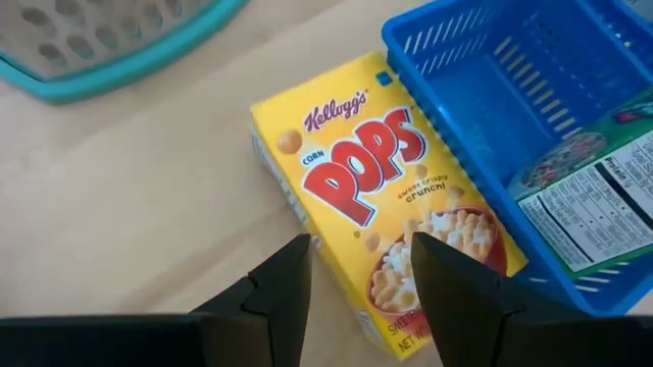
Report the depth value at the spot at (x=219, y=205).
172 mm

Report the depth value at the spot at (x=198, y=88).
189 mm

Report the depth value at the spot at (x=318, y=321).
164 mm

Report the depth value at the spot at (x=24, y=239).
152 mm

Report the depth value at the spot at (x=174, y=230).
164 mm

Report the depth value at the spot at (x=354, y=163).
148 mm

